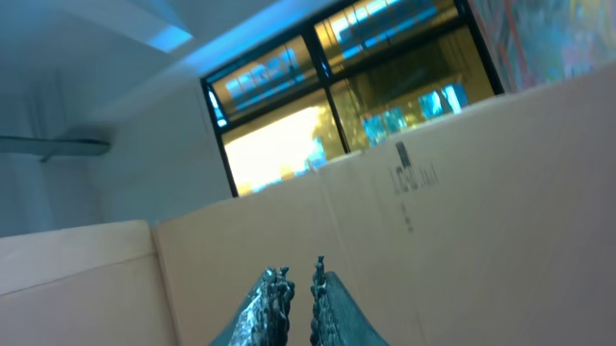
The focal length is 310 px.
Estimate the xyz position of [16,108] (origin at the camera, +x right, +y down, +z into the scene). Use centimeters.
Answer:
(-318.1, -70.5, 341.8)

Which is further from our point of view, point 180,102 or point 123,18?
point 180,102

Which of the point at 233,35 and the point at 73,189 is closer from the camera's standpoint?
the point at 233,35

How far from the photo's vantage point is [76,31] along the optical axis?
9.172ft

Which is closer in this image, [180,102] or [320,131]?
[320,131]

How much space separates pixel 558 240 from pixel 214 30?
2929 millimetres

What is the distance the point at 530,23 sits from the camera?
133.8 cm

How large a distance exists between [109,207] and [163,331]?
332.1 centimetres

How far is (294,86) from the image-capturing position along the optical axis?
3.181 m

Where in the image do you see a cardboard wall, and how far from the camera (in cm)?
[462,211], 76.5 cm

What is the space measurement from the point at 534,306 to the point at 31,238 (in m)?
1.312

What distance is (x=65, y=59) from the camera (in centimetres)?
310.9

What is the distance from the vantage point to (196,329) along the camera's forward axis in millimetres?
1094

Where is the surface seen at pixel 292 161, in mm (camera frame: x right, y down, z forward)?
(-132, -103, 3250)

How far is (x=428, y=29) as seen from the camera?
8.653 ft

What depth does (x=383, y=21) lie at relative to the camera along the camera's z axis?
9.142 feet

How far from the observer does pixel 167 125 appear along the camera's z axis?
3506 mm

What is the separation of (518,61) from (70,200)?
4577mm
